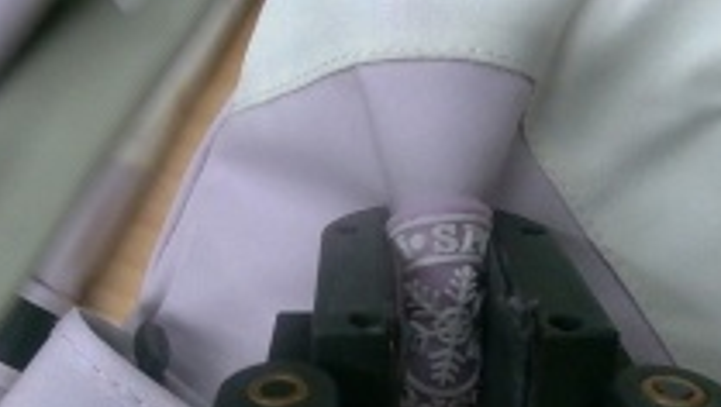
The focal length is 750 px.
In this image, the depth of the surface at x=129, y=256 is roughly 20 cm.
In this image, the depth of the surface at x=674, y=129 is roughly 10 cm.
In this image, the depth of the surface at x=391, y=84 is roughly 10 cm.
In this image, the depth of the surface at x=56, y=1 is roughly 22 cm.
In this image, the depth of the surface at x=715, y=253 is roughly 10 cm.
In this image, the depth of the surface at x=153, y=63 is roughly 22 cm.
